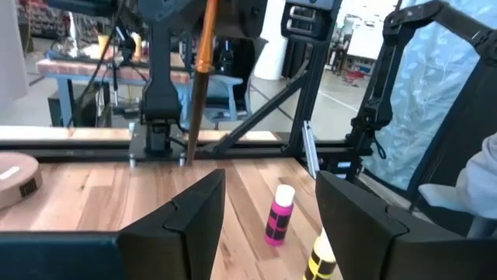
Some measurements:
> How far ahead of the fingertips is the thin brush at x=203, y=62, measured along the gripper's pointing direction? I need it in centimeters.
Roughly 2.8 cm.
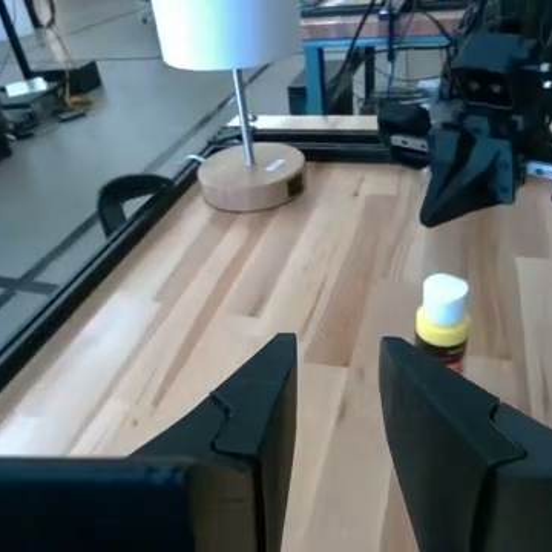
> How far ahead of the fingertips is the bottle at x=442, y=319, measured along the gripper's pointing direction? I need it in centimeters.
Roughly 18.5 cm.
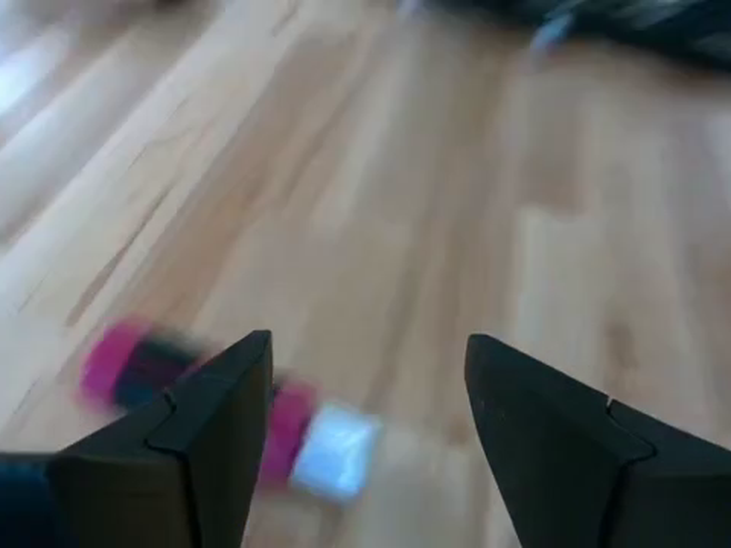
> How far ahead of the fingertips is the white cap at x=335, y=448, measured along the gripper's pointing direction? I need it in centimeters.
Roughly 4.2 cm.
